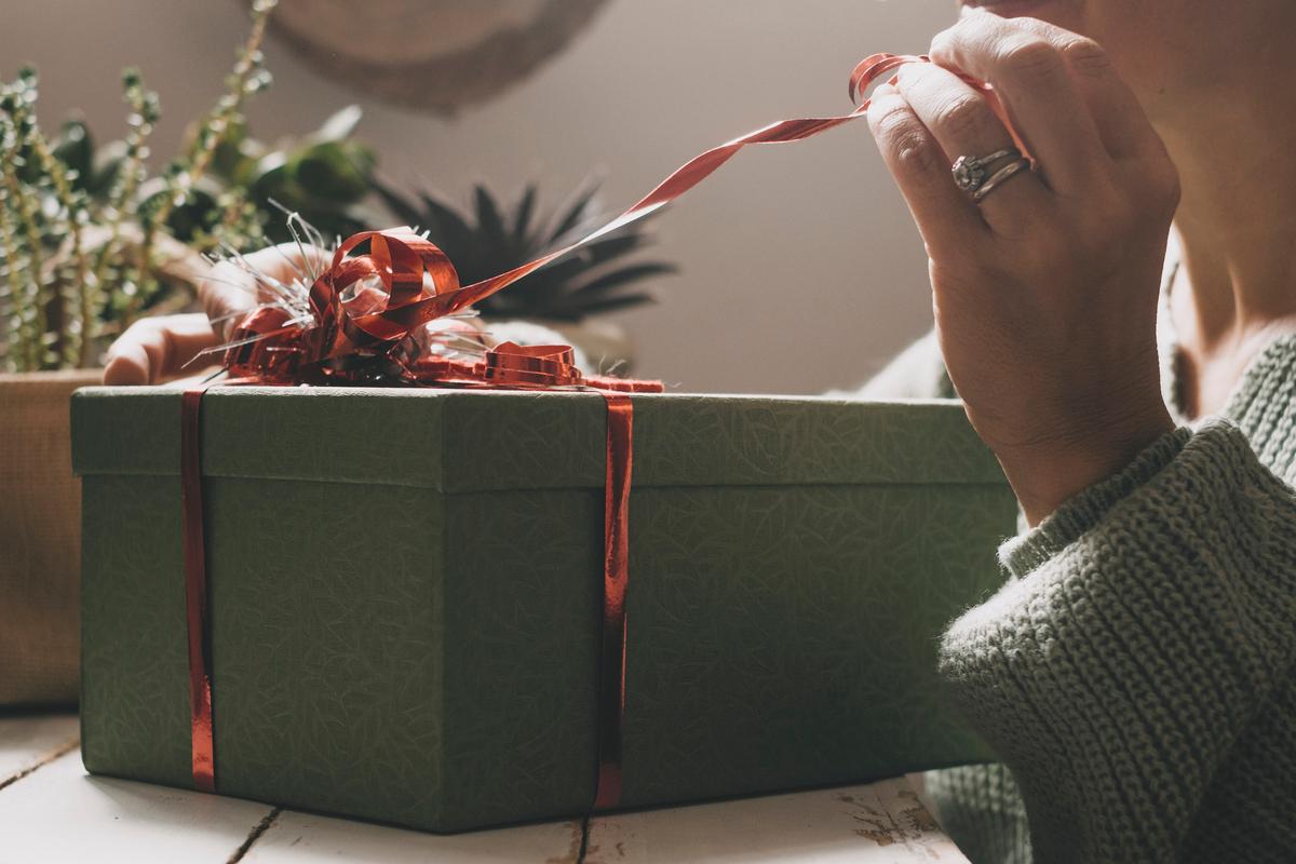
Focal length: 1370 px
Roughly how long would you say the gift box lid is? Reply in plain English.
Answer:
I'd put the gift box lid at 291 mm.
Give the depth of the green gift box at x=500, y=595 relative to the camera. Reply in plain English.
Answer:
Looks like 415 mm.
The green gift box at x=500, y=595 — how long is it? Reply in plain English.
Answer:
I'd guess 292 mm.
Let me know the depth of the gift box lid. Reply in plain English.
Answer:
About 411 mm from the camera.
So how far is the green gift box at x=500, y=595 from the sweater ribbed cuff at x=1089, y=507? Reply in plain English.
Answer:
Just about 188 mm.
